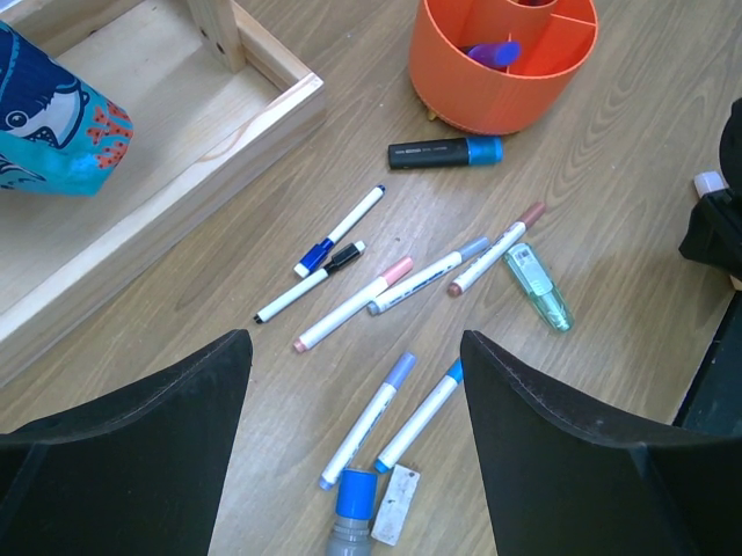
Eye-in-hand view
the blue cap at (356, 492) camera range (inches)	12.8
the blue cap at (356, 492) width (inches)	1.0
3D dist the orange cup at (475, 97) to the blue cap at (356, 492) (inches)	12.7
